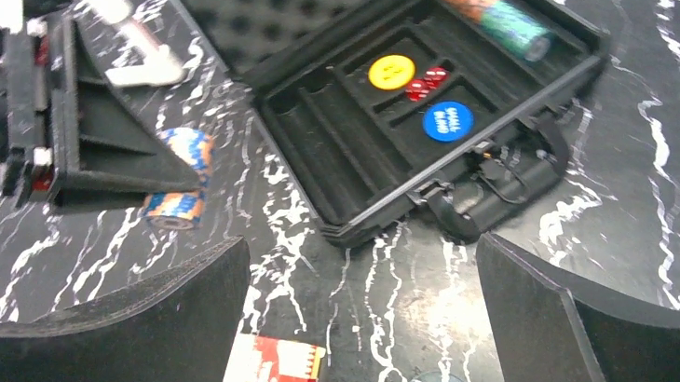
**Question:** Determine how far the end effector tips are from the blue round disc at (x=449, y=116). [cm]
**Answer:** Approximately 29.7 centimeters.

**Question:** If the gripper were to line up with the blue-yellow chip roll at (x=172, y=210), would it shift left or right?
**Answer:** From what I can see, left.

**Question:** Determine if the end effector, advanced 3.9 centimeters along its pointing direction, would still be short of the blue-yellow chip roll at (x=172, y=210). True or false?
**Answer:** True.

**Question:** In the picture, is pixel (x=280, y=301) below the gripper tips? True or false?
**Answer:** True.

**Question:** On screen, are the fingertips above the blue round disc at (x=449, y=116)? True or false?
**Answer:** False.

